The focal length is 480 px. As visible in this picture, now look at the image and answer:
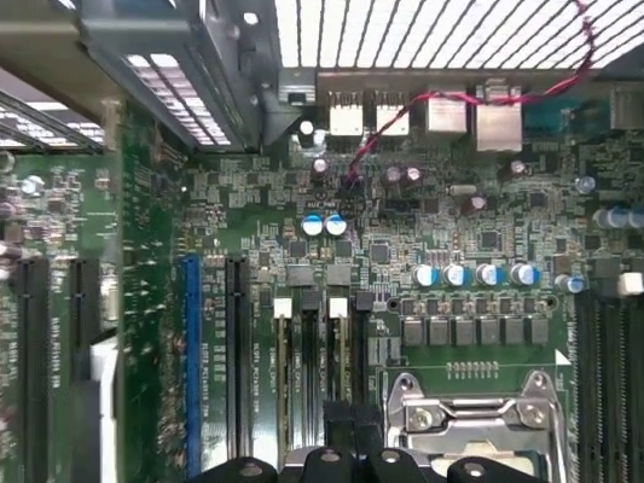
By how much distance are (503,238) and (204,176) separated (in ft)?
0.41

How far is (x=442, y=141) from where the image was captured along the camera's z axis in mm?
187

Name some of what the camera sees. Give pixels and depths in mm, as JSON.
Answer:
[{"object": "silver CPU socket", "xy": [479, 420], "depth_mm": 192}]

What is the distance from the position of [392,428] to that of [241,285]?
84 millimetres

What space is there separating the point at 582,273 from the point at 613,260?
0.01 meters

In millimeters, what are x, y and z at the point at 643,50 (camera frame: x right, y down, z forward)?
(100, -60, 148)

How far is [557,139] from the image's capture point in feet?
0.66

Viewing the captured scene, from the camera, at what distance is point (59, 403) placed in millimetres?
191

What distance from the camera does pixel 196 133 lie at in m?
0.17

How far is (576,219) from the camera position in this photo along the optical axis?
20.2 centimetres

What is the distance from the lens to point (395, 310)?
0.20 meters

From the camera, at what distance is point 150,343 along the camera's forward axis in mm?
143

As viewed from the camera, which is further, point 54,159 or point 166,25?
point 54,159

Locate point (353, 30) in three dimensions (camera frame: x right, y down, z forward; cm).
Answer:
(0.9, -5.9, 13.3)

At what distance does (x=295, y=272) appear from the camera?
0.19 metres

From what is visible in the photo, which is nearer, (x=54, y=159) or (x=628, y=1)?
(x=628, y=1)

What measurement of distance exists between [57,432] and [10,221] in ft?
0.29
